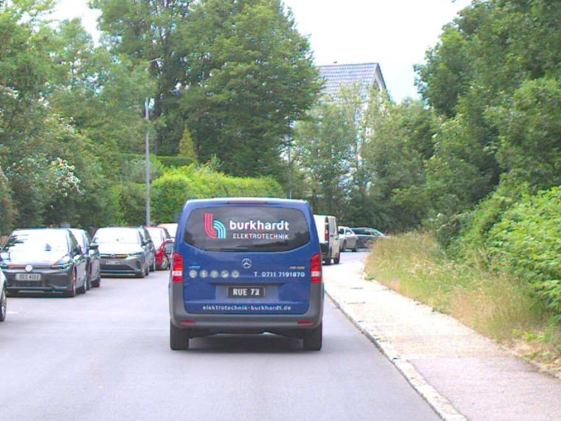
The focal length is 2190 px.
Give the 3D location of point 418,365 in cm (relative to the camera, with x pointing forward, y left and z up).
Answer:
(2370, -149, -166)

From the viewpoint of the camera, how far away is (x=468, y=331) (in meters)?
30.4

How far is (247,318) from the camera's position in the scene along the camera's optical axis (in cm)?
2542

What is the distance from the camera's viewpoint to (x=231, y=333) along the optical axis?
25800 millimetres

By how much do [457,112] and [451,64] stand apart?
63.1 inches

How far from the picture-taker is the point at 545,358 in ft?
71.6

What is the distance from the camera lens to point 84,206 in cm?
7625

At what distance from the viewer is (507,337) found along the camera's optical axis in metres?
28.2

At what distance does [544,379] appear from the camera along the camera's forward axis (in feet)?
69.2

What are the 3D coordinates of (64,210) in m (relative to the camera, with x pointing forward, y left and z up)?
(75.80, 7.46, 0.01)

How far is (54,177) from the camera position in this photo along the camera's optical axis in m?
66.6

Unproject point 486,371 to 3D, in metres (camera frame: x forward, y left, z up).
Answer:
(22.26, -2.09, -1.62)

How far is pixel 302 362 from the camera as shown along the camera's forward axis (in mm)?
24831
